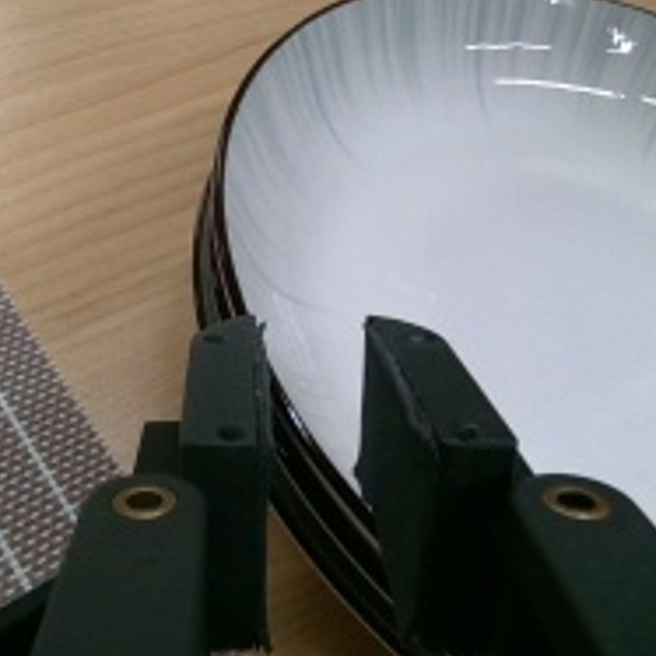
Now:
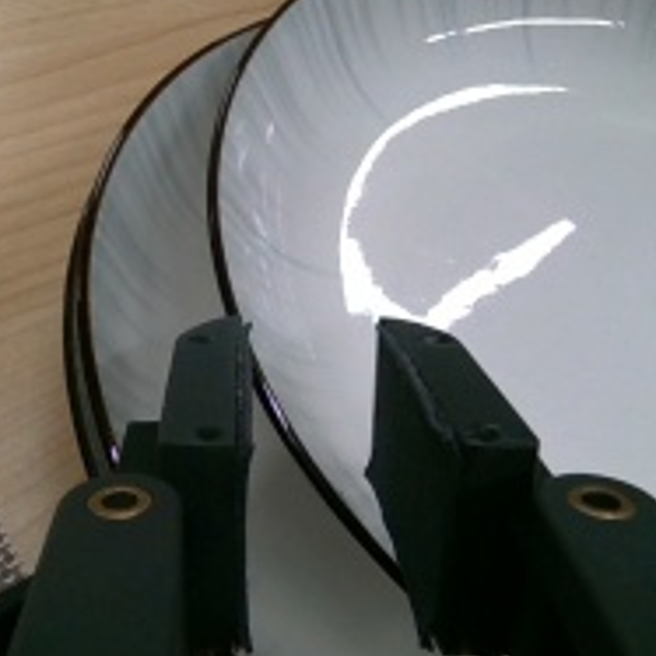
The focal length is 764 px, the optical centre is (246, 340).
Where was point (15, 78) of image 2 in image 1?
[104, 97]
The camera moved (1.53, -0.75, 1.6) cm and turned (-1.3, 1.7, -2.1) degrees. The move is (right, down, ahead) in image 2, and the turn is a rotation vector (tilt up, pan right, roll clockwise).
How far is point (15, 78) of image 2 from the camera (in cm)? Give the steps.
In image 1: (104, 97)
Lens distortion: small
Corrected for the turn = (104, 97) rotated by (1.3, -1.7, 2.1) degrees = (89, 71)
Shift in x = 89 − 15 = 74 px
Pixels from centre = 89 − 246 = -157 px
Depth = (focal length × move right − pixels from centre × move ahead) ÷ shift = (764 × 1.53 − (-157) × 1.6) ÷ 74 = (1168.92 − (-251.2)) ÷ 74 = 1420.12 ÷ 74 = 19.2 cm
